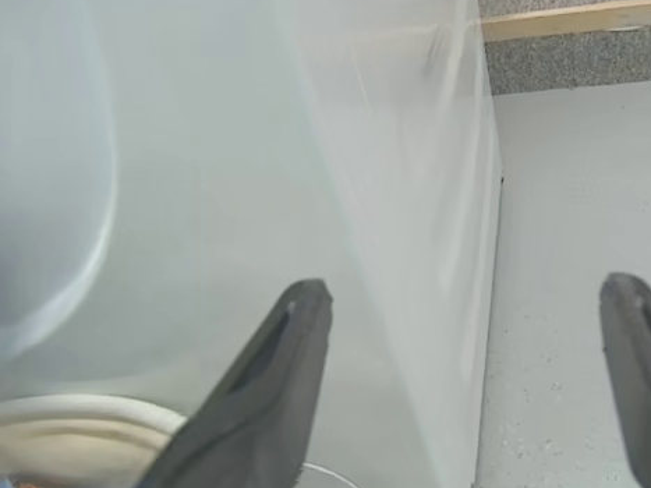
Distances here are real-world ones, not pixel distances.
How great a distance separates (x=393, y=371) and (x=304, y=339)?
0.265 m

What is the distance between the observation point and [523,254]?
2.295ft

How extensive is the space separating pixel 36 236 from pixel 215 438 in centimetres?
31.8

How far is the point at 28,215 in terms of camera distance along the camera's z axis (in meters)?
0.363

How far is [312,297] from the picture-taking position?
0.340 feet

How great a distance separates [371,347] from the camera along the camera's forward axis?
1.128 feet

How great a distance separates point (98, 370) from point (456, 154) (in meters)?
0.275

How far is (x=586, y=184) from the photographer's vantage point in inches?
29.55

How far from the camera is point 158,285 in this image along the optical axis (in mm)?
346

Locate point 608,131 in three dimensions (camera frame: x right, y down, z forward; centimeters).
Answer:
(34.9, -13.9, 81.3)

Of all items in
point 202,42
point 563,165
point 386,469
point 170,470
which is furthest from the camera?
point 563,165

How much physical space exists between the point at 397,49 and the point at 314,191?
0.396 ft

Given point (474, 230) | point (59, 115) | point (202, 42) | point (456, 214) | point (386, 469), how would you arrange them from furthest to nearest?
point (474, 230) → point (456, 214) → point (386, 469) → point (59, 115) → point (202, 42)

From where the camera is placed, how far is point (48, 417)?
0.440 m

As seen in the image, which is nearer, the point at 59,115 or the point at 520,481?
the point at 59,115

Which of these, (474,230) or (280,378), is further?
(474,230)

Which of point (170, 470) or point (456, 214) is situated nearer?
point (170, 470)

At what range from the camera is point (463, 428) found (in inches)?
18.53

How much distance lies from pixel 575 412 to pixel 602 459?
4.7 centimetres

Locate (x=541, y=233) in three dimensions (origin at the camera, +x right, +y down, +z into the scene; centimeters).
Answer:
(22.8, -1.0, 71.5)

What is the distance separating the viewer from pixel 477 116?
2.050 ft

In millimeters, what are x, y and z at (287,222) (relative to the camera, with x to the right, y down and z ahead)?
(-15, -9, 297)

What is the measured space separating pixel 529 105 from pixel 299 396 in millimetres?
887
